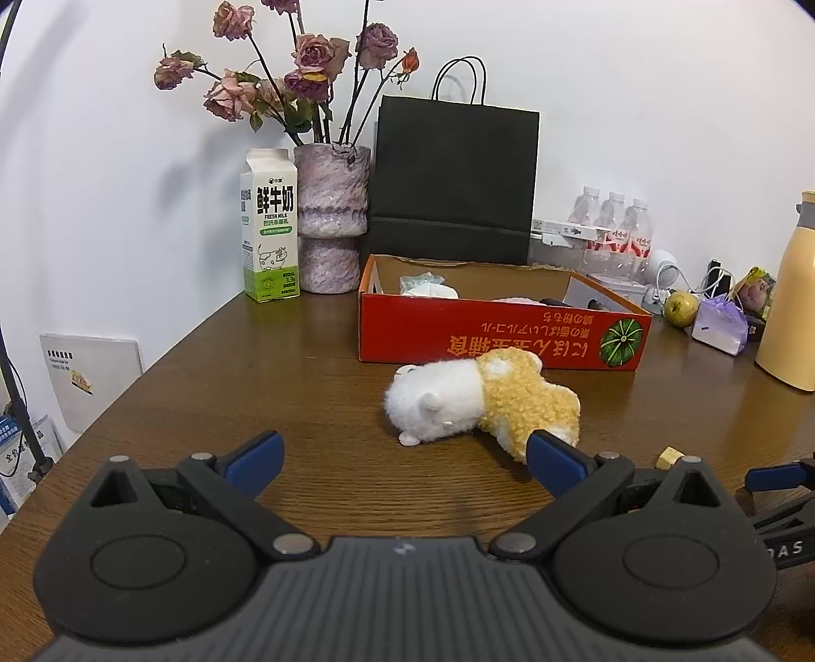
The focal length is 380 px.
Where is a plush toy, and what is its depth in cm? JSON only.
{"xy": [496, 391], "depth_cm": 25.1}
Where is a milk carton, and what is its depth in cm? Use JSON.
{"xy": [267, 175], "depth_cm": 48.9}
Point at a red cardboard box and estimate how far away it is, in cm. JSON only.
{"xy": [400, 329], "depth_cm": 36.5}
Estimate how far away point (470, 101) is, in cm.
59.1
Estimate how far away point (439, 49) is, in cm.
55.3
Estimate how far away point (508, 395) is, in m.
0.24
